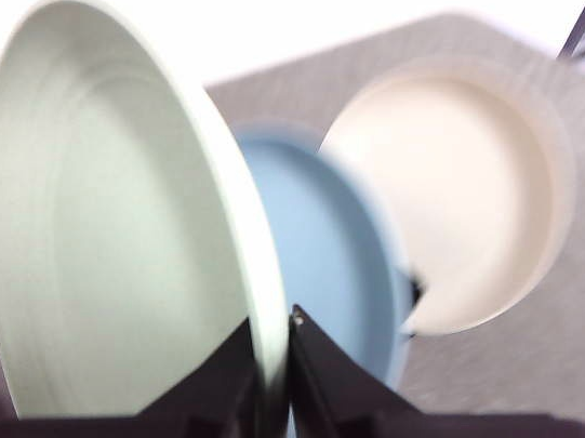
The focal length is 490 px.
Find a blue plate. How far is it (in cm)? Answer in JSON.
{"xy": [324, 234], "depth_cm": 29.0}
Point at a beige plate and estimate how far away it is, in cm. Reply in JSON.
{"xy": [454, 201], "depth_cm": 38.5}
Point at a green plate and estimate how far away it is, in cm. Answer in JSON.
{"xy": [109, 243], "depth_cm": 18.9}
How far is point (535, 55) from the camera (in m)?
0.778
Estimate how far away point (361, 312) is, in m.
0.270
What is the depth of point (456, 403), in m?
0.374
